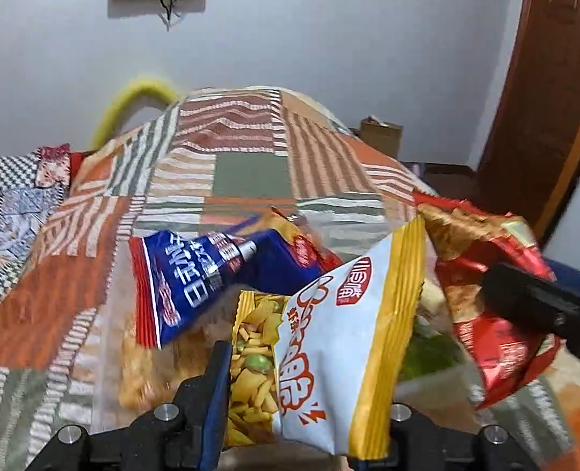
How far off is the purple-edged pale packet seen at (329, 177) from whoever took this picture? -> I can't tell, because I don't see any purple-edged pale packet.
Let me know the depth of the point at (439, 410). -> 209 mm
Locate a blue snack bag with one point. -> (197, 280)
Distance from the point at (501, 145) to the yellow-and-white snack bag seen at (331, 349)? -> 2346 mm
